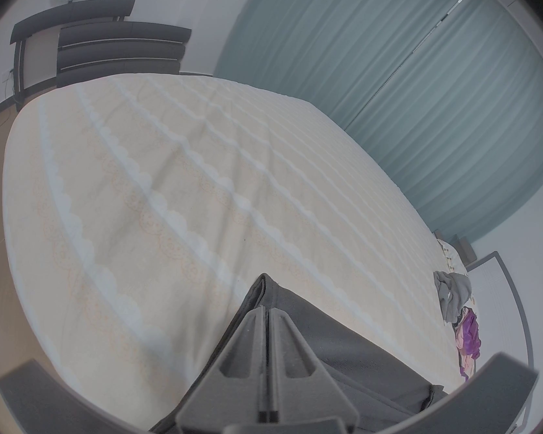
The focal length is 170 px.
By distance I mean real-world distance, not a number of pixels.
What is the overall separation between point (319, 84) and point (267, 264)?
1.68 m

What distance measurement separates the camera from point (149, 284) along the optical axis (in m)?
0.10

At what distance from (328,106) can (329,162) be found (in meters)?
1.25

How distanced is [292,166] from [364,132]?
1.37 metres

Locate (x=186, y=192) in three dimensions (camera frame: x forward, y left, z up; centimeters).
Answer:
(16.2, 8.8, 2.7)

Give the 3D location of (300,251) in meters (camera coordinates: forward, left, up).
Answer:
(0.197, -0.035, -0.041)

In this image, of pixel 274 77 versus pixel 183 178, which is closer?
pixel 183 178

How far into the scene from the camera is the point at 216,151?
0.731ft

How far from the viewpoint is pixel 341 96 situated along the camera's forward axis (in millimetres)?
1207

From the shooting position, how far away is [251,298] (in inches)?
5.31

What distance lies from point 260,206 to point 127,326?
0.17 metres

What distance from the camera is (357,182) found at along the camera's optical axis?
18.75 inches

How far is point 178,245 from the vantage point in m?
0.13

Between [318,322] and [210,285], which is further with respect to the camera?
[318,322]

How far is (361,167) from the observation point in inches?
25.32

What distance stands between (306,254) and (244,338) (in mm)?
149

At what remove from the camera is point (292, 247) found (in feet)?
0.64

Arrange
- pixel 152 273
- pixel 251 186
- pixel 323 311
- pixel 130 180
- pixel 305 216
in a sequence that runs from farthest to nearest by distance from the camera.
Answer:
pixel 305 216
pixel 251 186
pixel 323 311
pixel 130 180
pixel 152 273

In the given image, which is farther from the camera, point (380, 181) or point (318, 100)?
point (318, 100)

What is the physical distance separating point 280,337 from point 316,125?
79.7 cm

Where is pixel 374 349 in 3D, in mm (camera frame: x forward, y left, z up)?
(153, -130, -164)

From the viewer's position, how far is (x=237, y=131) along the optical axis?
286mm

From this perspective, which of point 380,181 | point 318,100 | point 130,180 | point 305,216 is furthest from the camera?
point 318,100
